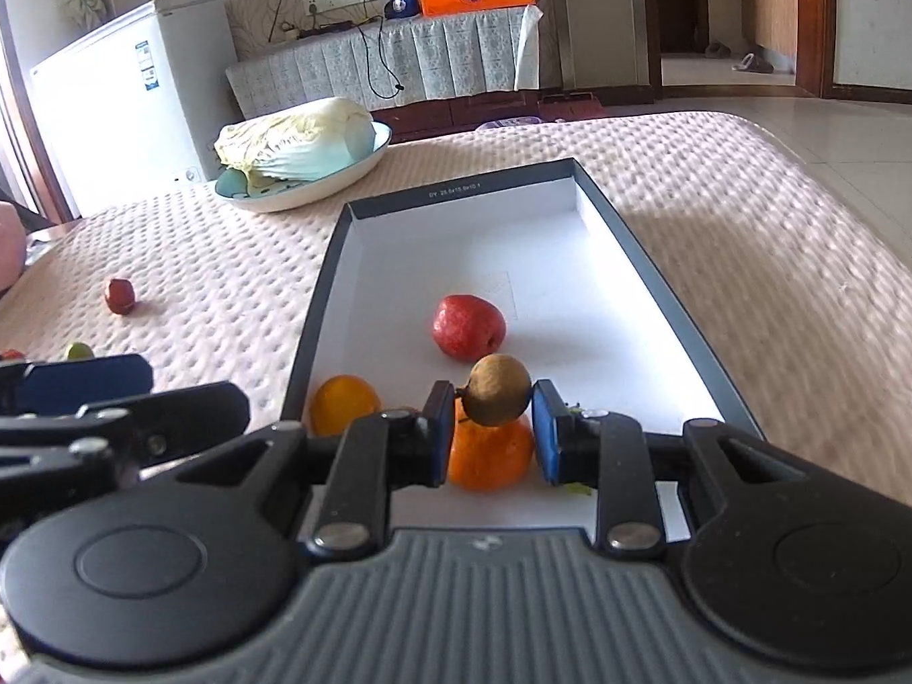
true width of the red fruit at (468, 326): 0.04 m
